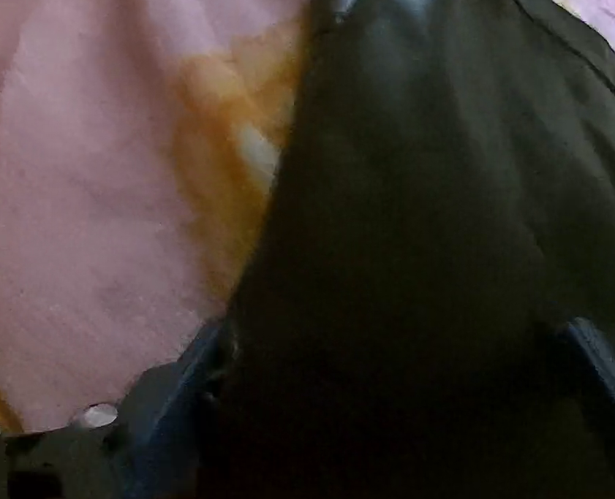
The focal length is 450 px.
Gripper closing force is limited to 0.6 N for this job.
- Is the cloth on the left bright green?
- No, the cloth on the left is pink with an orange-brown patch.
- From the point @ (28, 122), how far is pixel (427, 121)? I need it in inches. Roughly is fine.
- 5 inches
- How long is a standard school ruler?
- About 30 centimetres
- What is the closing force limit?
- The closing force is limited to 0.6 N.
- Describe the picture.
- A close, blurry view shows a dark, slightly shiny material lying over patterned fabric, with parts of a gripper at the lower edges.
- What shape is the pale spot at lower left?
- A small oval
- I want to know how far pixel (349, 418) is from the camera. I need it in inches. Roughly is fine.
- 4 inches
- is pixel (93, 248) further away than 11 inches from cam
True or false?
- false
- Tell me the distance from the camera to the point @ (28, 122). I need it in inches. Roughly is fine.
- 5 inches
